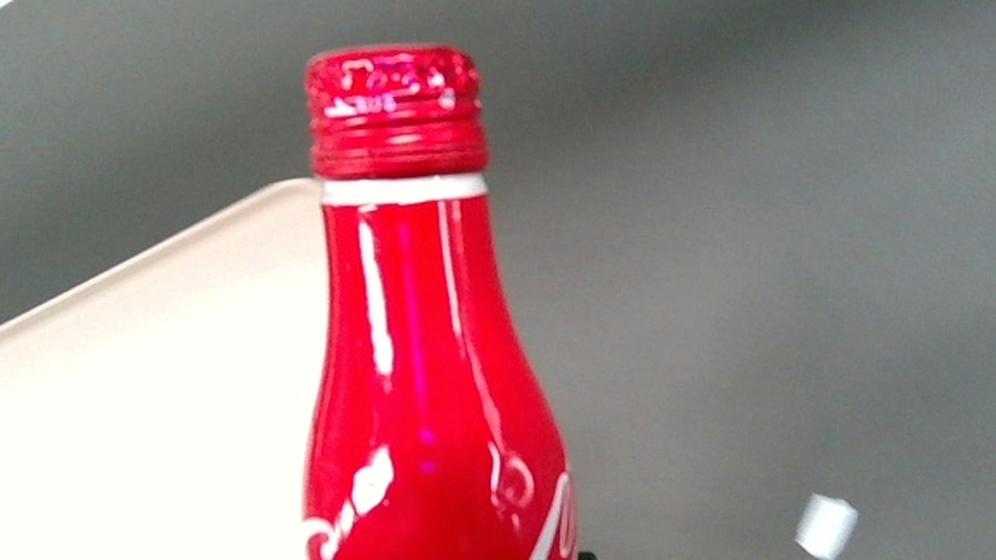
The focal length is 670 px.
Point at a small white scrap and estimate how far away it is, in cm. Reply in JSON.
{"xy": [827, 522], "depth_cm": 33.9}
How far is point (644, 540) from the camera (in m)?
0.354
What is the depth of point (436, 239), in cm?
10.2
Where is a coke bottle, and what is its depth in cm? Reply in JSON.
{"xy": [440, 519], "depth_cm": 10.4}
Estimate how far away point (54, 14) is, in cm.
36.3
